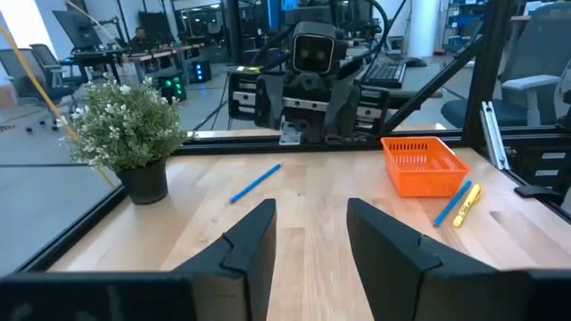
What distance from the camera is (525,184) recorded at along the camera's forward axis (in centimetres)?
49.8

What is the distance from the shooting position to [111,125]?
1.426 feet

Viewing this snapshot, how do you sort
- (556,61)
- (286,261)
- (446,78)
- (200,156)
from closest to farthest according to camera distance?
1. (286,261)
2. (446,78)
3. (200,156)
4. (556,61)

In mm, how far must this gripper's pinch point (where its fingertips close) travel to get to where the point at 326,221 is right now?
348

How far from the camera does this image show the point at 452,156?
499 mm

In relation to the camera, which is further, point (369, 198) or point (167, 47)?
point (167, 47)

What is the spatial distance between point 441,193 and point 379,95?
248 mm

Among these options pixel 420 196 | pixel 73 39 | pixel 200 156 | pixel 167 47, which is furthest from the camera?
pixel 167 47

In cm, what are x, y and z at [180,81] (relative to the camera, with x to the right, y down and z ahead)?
(-175.7, -133.9, 472.0)

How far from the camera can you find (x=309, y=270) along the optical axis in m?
0.36

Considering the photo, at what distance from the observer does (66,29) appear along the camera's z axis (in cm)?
343.4

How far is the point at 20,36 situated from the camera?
3.68m

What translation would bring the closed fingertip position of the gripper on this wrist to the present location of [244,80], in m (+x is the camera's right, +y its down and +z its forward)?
(-0.060, -0.115, 0.225)

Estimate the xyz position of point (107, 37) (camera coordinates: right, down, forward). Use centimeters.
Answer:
(-228.2, -159.8, 361.7)

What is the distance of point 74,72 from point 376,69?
14.041 feet

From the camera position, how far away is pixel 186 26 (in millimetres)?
4650

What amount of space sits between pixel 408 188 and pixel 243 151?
39.2 centimetres

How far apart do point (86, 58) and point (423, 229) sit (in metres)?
4.34

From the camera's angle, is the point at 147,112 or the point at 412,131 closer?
the point at 147,112

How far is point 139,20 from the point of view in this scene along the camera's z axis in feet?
13.97

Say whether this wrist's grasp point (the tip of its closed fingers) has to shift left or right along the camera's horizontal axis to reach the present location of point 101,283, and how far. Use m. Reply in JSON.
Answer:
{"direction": "left", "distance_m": 0.033}

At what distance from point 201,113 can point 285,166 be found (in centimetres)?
343.0

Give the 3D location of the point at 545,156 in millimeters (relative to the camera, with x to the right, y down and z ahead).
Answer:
(578, -15, 640)

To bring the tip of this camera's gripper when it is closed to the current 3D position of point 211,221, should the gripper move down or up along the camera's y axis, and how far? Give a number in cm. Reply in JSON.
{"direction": "down", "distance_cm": 7.5}

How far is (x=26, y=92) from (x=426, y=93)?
4.93 metres

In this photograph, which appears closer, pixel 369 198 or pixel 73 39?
pixel 369 198

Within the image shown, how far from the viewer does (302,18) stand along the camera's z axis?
0.37 metres
